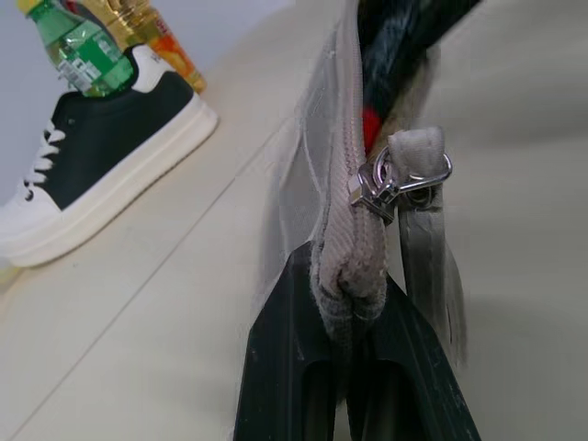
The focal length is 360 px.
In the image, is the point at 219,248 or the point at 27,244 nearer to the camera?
the point at 219,248

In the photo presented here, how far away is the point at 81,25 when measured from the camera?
328 mm

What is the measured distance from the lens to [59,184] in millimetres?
333

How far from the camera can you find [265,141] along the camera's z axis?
1.020 feet

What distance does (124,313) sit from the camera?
23.4cm

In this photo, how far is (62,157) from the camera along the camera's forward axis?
334 mm

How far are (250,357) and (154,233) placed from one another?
25.3 cm

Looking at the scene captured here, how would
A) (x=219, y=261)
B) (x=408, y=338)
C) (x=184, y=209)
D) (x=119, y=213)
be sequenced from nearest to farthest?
(x=408, y=338) → (x=219, y=261) → (x=184, y=209) → (x=119, y=213)

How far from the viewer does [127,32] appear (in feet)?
1.589

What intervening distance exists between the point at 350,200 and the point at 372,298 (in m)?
0.019

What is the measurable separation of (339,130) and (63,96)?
373 mm

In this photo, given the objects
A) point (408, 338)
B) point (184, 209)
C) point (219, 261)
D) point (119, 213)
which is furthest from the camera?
point (119, 213)

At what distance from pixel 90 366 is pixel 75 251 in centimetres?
17.2

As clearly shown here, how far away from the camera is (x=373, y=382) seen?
0.200 ft

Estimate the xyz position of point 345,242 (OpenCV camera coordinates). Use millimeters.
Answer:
(9, 3, 65)

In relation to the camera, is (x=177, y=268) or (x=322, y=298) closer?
(x=322, y=298)

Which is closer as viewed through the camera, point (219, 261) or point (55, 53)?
point (219, 261)

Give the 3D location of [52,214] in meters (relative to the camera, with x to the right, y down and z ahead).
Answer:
(-0.222, -0.008, 0.333)

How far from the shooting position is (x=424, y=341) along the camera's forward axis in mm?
61

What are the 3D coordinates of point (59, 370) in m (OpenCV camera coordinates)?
(-0.146, 0.093, 0.226)

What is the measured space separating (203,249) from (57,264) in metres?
0.203

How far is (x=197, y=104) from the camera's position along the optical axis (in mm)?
378

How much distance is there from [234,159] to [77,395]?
0.663 feet
